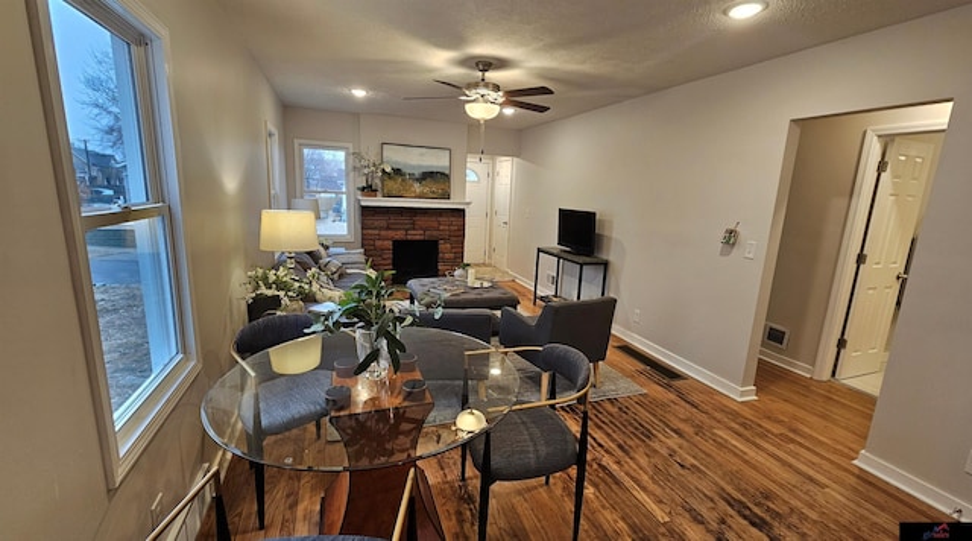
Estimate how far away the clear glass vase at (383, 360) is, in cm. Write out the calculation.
Edge pixels: (368, 329), (376, 380)
True span ~ 22.5 cm
Span in pixels = sqrt((376 - 368)**2 + (380 - 329)**2) = 52 px
Focal length ~ 400 px
Depth = focal length * true span / span in pixels = 400 * 22.5 / 52 = 173.1 cm
